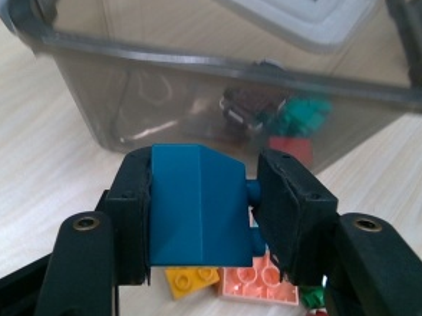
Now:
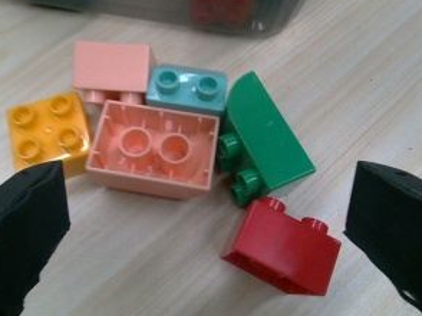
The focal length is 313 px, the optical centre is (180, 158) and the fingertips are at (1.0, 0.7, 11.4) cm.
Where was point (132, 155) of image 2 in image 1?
[248, 284]
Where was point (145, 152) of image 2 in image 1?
[254, 280]
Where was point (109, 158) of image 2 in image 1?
[232, 285]
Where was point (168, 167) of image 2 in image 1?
[268, 289]
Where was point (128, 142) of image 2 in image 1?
[243, 274]
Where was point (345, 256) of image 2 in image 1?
out of view
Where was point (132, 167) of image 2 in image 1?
[246, 290]
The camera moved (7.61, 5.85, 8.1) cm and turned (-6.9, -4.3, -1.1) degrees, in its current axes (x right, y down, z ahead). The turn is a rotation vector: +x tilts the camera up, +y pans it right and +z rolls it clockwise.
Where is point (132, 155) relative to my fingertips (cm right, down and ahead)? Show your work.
Same point in image 1: (248, 284)
Lens distortion: small
With the camera's turn undone = (248, 284) rotated by (6.9, 4.3, 1.1) degrees = (268, 245)
Shift in x = 268 − 132 = 136 px
Pixels from centre = 268 − 180 = 88 px
Depth = (focal length × move right − pixels from centre × move ahead) / shift = (313 × 7.61 − 88 × 8.1) / 136 = (2381.93 − 712.8) / 136 = 1669.13 / 136 = 12.3 cm
Right of the camera = (x − centre x) × depth / focal length = (132 − 180) × 12.3 / 313 = -1.9 cm
Down from the camera = (y − centre y) × depth / focal length = (155 − 158) × 12.3 / 313 = -0.1 cm
Offset = (right, down, depth) − fingertips = (-1.9, -0.1, 12.3) − (1.0, 0.7, 11.4) = (-2.9, -0.8, 0.9) cm
Between the fingers? maybe
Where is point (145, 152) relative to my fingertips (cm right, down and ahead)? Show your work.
Same point in image 1: (254, 280)
Lens distortion: small
With the camera's turn undone = (254, 280) rotated by (6.9, 4.3, 1.1) degrees = (274, 242)
Shift in x = 274 − 145 = 129 px
Pixels from centre = 274 − 180 = 94 px
Depth = (focal length × move right − pixels from centre × move ahead) / shift = (313 × 7.61 − 94 × 8.1) / 129 = (2381.93 − 761.4) / 129 = 1620.53 / 129 = 12.6 cm
Right of the camera = (x − centre x) × depth / focal length = (145 − 180) × 12.6 / 313 = -1.4 cm
Down from the camera = (y − centre y) × depth / focal length = (152 − 158) × 12.6 / 313 = -0.2 cm
Offset = (right, down, depth) − fingertips = (-1.4, -0.2, 12.6) − (1.0, 0.7, 11.4) = (-2.4, -0.9, 1.2) cm
Between the fingers? maybe
